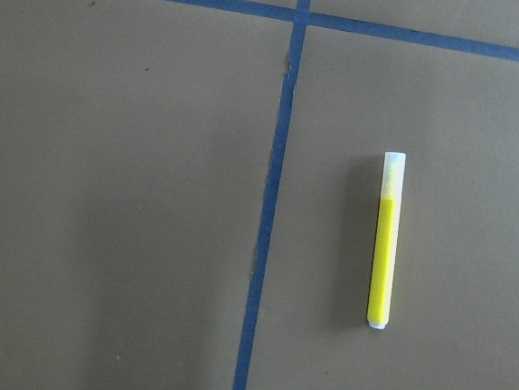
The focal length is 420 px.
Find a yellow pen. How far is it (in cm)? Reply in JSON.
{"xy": [392, 173], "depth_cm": 31.8}
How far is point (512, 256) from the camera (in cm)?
33.0
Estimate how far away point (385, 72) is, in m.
0.328
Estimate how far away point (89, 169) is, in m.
0.319
